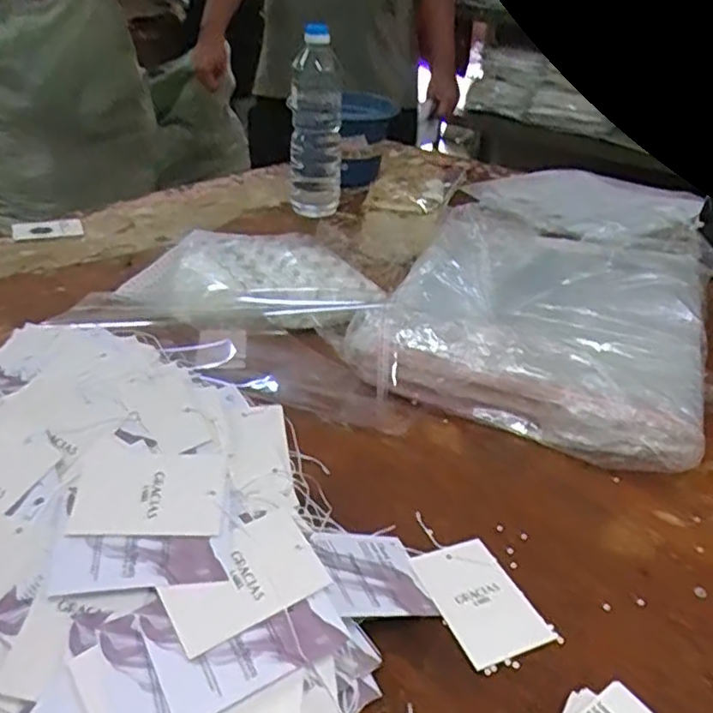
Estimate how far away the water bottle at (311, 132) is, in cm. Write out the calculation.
Endpoints: (315, 22), (315, 219)
True span ≈ 30.2 cm
Span in pixels = 219 − 22 = 197 px
Focal length ≈ 660 px
Depth = focal length × true span / span in pixels = 660 × 30.2 / 197 = 101.2 cm
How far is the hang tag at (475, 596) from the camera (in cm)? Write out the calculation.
Endpoints: (448, 546), (519, 656)
True span ≈ 8.8 cm
Span in pixels = √((519 − 448)² + (656 − 546)²) = 131 px
Depth = focal length × true span / span in pixels = 660 × 8.8 / 131 = 44.3 cm
